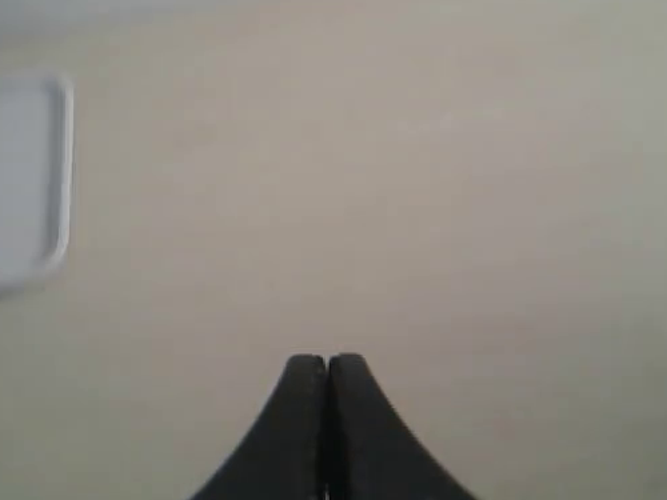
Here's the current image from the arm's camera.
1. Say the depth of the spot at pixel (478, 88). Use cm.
48.8
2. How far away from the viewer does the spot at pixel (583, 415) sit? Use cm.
38.4
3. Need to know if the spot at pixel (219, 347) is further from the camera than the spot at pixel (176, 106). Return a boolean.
false
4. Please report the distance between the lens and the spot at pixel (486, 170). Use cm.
45.6
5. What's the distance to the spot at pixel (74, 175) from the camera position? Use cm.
48.3
